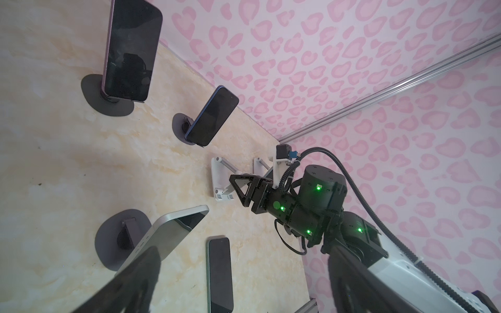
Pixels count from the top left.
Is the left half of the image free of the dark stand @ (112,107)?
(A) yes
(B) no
(B) no
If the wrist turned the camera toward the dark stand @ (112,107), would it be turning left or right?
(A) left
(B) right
(A) left
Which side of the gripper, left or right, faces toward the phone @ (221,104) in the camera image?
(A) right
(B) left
(B) left
